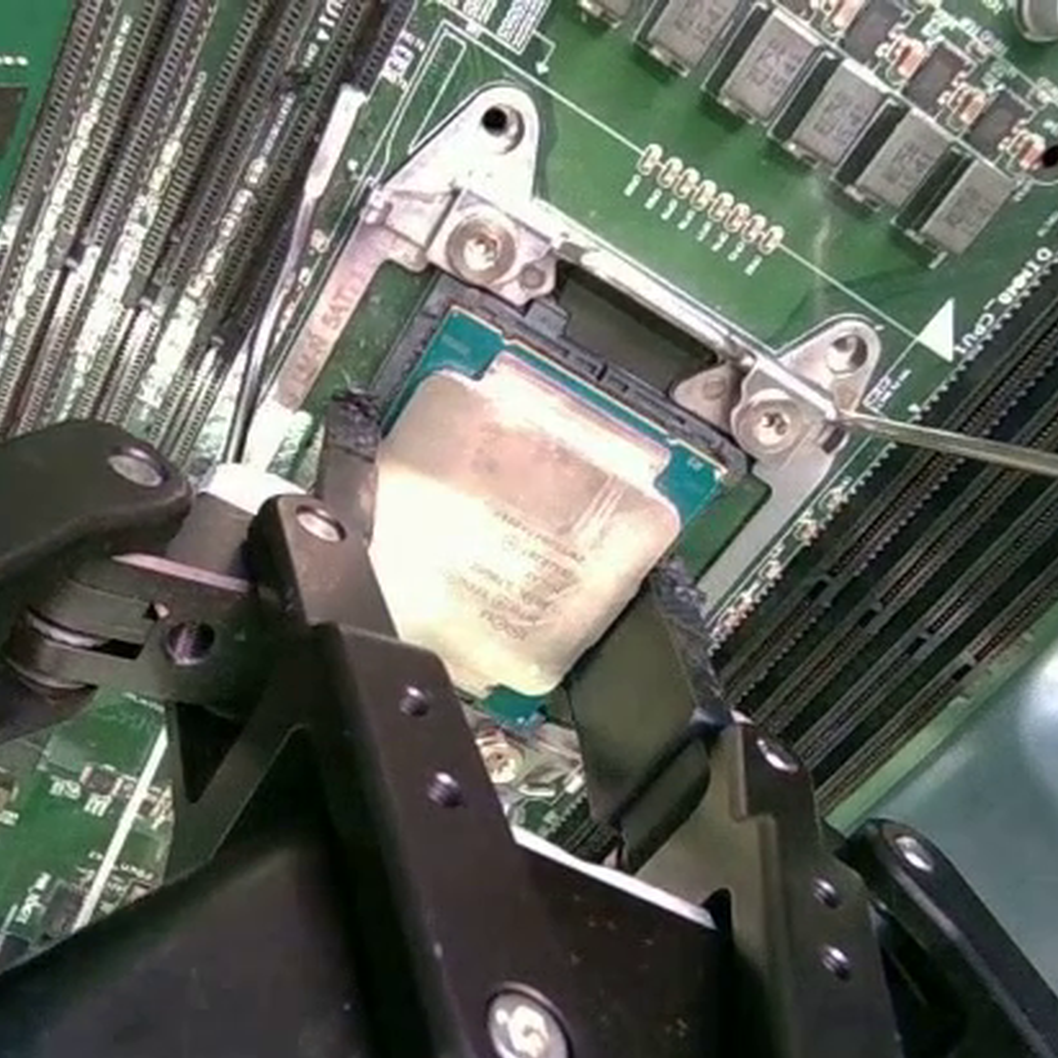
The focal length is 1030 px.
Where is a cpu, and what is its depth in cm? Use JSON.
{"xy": [526, 516], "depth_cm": 14.1}
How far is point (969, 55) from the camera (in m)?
0.120
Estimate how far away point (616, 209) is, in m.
0.130
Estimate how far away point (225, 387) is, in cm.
14.1
